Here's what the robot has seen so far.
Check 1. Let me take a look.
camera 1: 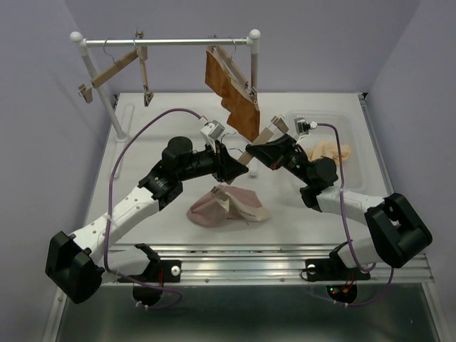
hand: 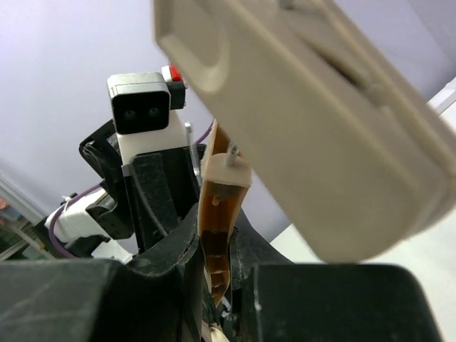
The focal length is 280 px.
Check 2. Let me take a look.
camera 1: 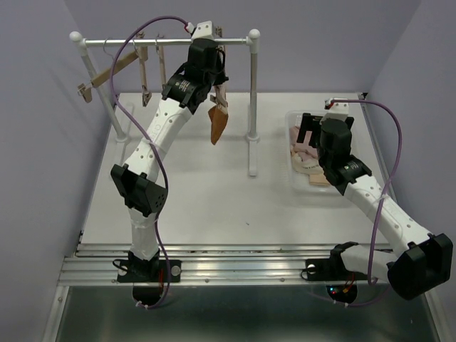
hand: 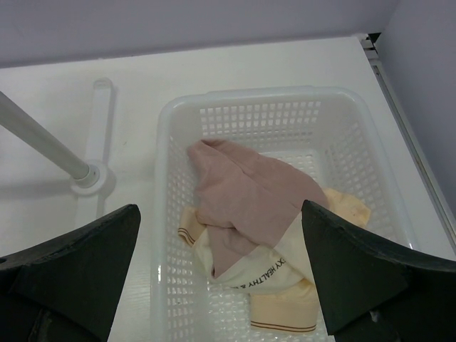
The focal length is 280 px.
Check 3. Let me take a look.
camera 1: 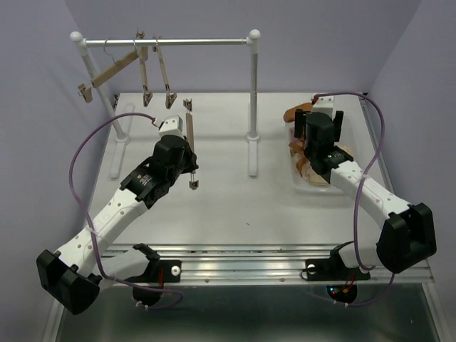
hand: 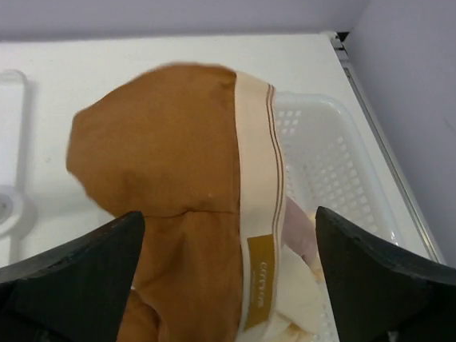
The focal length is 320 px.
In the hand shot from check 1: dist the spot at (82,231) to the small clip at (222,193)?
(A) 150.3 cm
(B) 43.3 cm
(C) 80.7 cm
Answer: B
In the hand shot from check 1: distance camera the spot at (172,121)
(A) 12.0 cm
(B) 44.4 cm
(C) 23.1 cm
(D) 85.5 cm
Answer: C
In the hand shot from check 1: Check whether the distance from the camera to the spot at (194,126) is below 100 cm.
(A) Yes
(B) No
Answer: A
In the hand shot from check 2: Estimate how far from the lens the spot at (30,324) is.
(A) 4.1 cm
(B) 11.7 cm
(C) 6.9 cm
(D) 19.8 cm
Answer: C
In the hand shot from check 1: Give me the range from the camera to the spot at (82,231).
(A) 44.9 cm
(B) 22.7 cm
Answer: A
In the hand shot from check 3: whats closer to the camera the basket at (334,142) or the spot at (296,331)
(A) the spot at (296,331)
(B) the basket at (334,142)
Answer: A
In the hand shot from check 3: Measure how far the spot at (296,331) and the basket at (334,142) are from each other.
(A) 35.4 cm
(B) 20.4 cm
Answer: B
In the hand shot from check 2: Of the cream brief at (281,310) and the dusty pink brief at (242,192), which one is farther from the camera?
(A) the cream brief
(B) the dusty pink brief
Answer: B
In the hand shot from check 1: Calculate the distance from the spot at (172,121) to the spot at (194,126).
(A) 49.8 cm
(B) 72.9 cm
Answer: A
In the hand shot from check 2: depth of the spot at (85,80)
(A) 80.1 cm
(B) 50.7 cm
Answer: B
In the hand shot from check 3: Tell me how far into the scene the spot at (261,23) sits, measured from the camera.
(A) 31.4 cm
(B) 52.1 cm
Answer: B
